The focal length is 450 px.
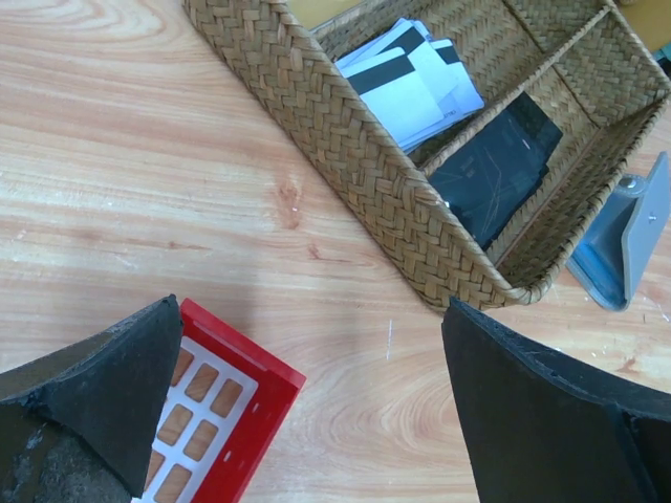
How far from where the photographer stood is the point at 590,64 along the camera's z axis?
0.369 metres

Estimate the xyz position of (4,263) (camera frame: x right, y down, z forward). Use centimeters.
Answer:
(-14.4, 0.5, 19.0)

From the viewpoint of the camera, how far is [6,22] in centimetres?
21.5

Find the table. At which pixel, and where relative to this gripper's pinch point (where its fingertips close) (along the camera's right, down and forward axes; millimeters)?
(22, 157), offset (-138, -62, 54)

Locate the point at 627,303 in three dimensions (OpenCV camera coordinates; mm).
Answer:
(210, 37, 332)

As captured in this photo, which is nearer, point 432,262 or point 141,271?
point 141,271

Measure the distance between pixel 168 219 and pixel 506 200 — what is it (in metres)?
0.217

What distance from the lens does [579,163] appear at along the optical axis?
0.365m

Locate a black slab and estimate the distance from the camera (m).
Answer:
(493, 169), 0.311 m

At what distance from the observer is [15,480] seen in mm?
64

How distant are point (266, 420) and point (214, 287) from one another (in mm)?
70

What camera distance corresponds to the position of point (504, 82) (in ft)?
1.168

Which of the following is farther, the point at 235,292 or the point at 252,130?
the point at 252,130

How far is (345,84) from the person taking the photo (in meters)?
0.213

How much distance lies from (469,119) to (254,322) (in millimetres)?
206

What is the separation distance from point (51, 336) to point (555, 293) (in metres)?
0.312

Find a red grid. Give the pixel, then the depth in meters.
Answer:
(234, 402), 0.215 meters

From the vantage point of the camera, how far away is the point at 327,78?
215 mm

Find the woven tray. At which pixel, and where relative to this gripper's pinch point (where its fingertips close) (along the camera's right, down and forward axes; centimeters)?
(356, 147), offset (1.8, -7.2, 8.1)

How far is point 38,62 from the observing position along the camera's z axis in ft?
0.709

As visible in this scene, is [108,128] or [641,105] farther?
[641,105]
